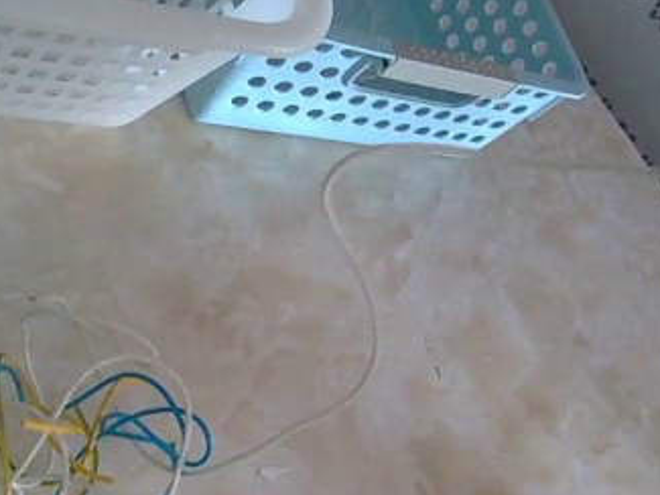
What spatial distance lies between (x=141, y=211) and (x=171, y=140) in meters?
0.045

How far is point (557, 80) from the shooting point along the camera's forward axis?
0.423 metres

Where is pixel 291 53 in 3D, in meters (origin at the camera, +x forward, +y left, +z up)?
(0.275, 0.014, 0.066)

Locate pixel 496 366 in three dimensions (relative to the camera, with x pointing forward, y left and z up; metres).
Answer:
(0.418, -0.084, -0.061)

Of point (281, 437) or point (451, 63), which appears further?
point (451, 63)

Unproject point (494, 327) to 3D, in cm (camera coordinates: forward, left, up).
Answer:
(43.2, -8.5, -4.3)

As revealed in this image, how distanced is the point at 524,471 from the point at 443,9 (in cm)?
28.5

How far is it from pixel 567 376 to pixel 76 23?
32.9cm

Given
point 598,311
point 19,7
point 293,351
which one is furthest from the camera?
point 598,311

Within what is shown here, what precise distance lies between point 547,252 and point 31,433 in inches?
13.16

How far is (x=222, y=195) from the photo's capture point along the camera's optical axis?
36.6 cm

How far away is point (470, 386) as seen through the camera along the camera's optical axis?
0.399 meters

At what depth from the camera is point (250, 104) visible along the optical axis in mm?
373

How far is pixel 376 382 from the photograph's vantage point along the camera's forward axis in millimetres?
365

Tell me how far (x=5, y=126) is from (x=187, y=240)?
8.9 centimetres

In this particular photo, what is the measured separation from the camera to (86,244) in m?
0.311

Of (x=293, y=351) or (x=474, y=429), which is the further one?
(x=474, y=429)

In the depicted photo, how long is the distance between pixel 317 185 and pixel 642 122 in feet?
1.336

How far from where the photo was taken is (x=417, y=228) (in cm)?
43.6

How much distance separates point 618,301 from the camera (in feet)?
1.691

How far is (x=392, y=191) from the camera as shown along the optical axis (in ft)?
1.442

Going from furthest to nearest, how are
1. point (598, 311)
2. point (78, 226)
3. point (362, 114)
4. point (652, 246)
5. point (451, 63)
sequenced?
point (652, 246) → point (598, 311) → point (362, 114) → point (451, 63) → point (78, 226)

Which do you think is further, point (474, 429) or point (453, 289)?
point (453, 289)
